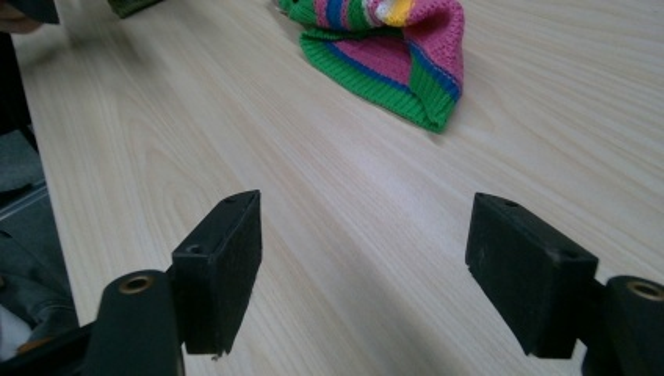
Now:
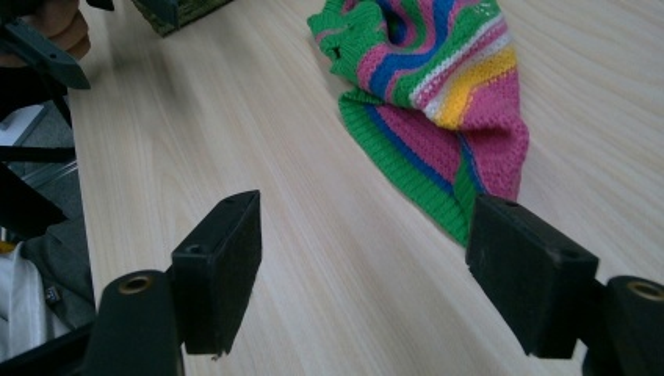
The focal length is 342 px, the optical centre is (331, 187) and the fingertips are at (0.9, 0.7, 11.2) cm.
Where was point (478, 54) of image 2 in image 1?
out of view
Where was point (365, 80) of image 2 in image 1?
[322, 9]
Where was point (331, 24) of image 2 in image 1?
out of view
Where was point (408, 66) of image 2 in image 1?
out of view
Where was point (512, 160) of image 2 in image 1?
[453, 31]
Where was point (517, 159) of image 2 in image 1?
[457, 29]
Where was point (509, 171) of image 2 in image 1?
[452, 40]
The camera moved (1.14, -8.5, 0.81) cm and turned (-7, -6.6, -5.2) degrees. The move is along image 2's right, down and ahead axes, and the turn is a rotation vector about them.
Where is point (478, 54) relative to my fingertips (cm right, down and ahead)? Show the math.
In image 1: out of view, so can't triangulate
Depth by eye ≈ 18.5 cm
Right of the camera = (x - centre x) · depth / focal length = (478 - 331) · 18.5 / 342 = 8.0 cm
Down from the camera = (y - centre y) · depth / focal length = (54 - 187) · 18.5 / 342 = -7.2 cm
Offset = (right, down, depth) - fingertips = (8.0, -7.2, 18.5) - (0.9, 0.7, 11.2) = (7.1, -7.9, 7.3) cm
Would the fingertips close on that exact spot? no
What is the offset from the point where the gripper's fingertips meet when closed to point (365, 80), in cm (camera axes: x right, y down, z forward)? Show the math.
In image 1: (322, 9)
Lens distortion: small
Corrected for the turn = (322, 9) rotated by (7, 6.6, 5.2) degrees = (382, -48)
Shift in y = -48 - 80 = -128 px
Pixels from centre = -48 - 187 = -235 px
Depth = (focal length · move down - pixels from centre · move ahead) / shift = (342 · (-8.5) - (-235) · 0.81) / (-128) = (-2907 - (-190.35)) / (-128) = -2716.65 / (-128) = 21.2 cm
Right of the camera = (x - centre x) · depth / focal length = (365 - 331) · 21.2 / 342 = 2.1 cm
Down from the camera = (y - centre y) · depth / focal length = (80 - 187) · 21.2 / 342 = -6.6 cm
Offset = (right, down, depth) - fingertips = (2.1, -6.6, 21.2) - (0.9, 0.7, 11.2) = (1.2, -7.3, 10.0) cm
Would the fingertips close on that exact spot? no
